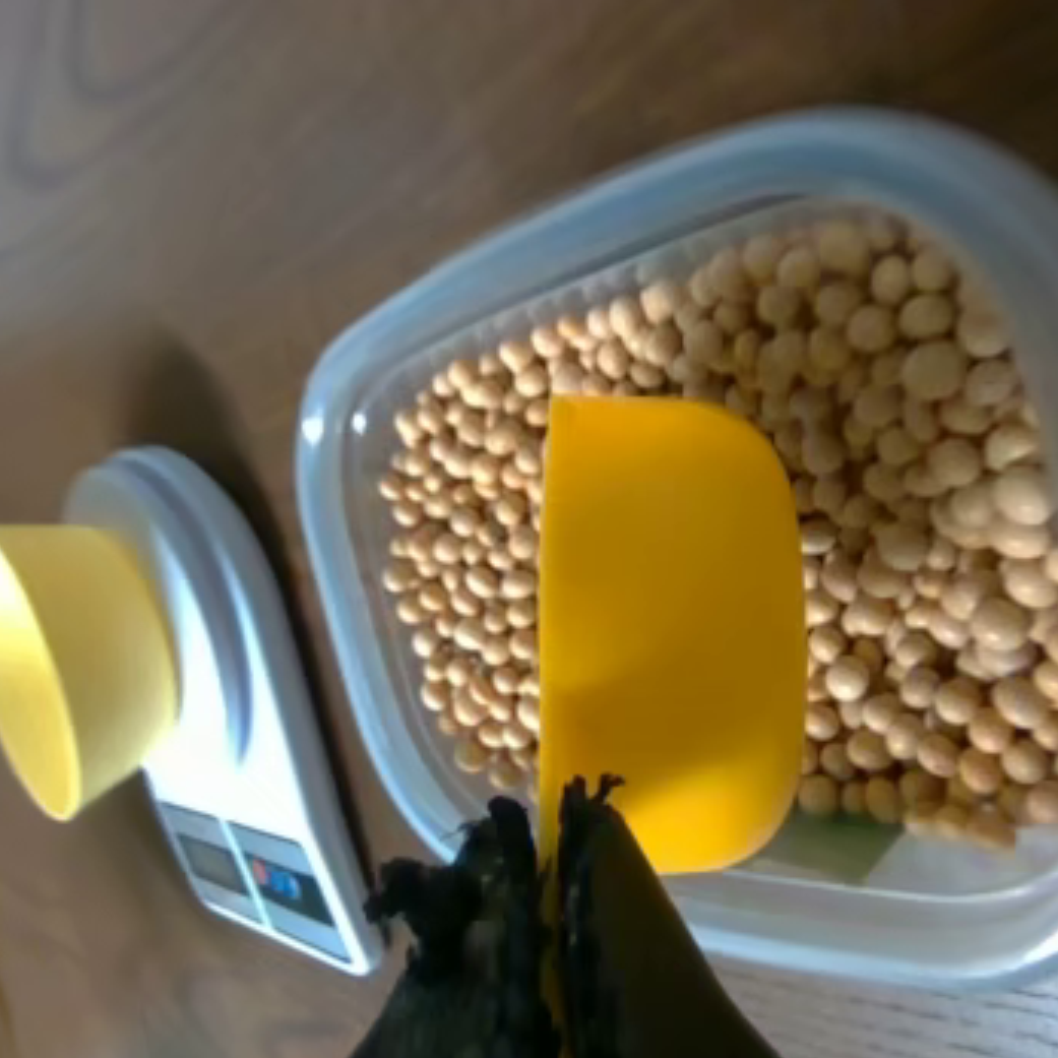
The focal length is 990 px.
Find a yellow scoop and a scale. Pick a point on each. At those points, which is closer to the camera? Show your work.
Yellow scoop: pixel (672, 589), depth ~ 11.6 cm
Scale: pixel (239, 772), depth ~ 39.3 cm
Compare the depths: 11.6 < 39.3
Closer to the camera: yellow scoop
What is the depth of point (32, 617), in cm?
33.6
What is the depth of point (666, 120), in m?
0.212
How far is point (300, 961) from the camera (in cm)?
45.7
